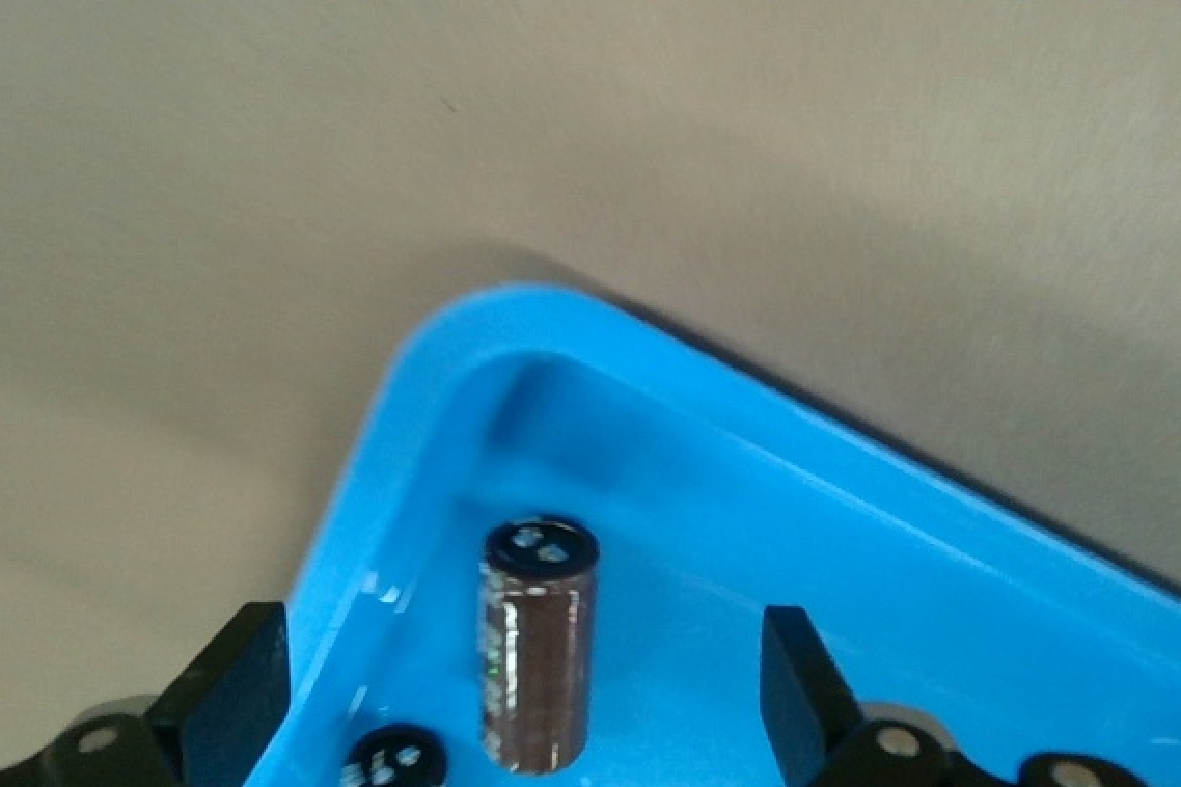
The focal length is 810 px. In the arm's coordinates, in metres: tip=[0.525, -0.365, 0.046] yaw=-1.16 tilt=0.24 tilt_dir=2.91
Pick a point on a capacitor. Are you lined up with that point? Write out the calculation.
Capacitor: at (538, 565)
Spot straight below the gripper: (552, 562)
Offset right in the picture ≈ -0.004 m
Offset up in the picture ≈ -0.001 m
Picture right, in the arm's axes = (cos(yaw), sin(yaw)) = (cos(-1.16), sin(-1.16)) = (0.399, -0.917)
Picture up, in the arm's axes = (-sin(yaw), cos(yaw)) = (0.917, 0.399)
Move = offset right × picture right + offset up × picture up = -0.004 × (0.399, -0.917) + (-0.001) × (0.917, 0.399) = (-0.003, 0.003) m
New position = tip + move = (0.525, -0.365) + (-0.003, 0.003) = (0.522, -0.362) m
Distance to move = √((-0.003)² + 0.003²) = 0.004 m
Lined up (within 0.02 m)? 0.004 < 0.02, so yes
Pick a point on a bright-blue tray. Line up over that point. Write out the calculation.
Bright-blue tray: at (731, 501)
Spot straight below the gripper: (552, 562)
Offset right in the picture ≈ 0.043 m
Offset up in the picture ≈ 0.009 m
Picture right, in the arm's axes = (cos(yaw), sin(yaw)) = (cos(-1.16), sin(-1.16)) = (0.399, -0.917)
Picture up, in the arm's axes = (-sin(yaw), cos(yaw)) = (0.917, 0.399)
Move = offset right × picture right + offset up × picture up = 0.043 × (0.399, -0.917) + 0.009 × (0.917, 0.399) = (0.025, -0.036) m
New position = tip + move = (0.525, -0.365) + (0.025, -0.036) = (0.550, -0.401) m
Distance to move = √(0.025² + (-0.036)²) = 0.044 m
Lined up before the move (within 0.02 m)? 0.044 ≥ 0.02, so no
